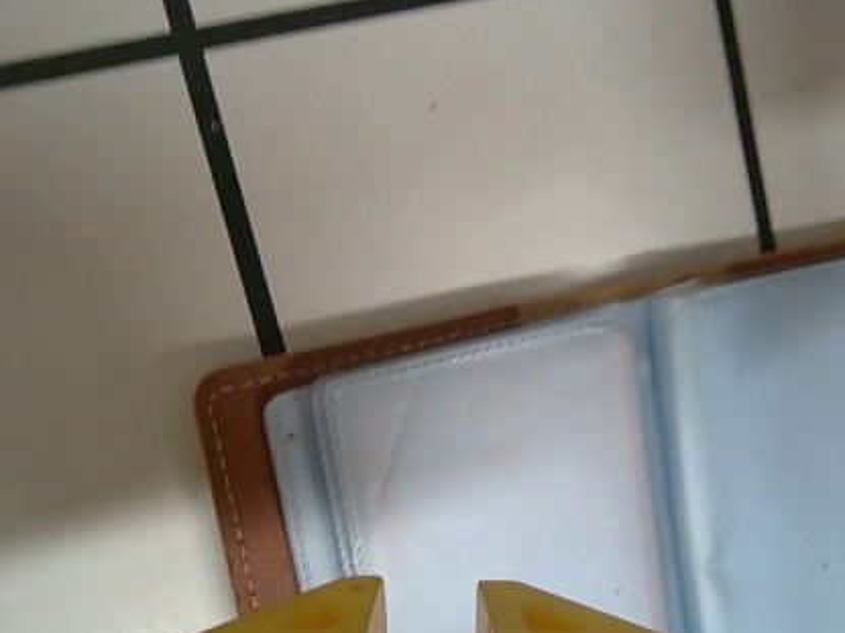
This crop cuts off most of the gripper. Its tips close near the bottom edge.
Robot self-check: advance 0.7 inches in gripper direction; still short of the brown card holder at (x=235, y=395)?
Yes.

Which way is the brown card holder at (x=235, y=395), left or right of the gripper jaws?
Easy: left.

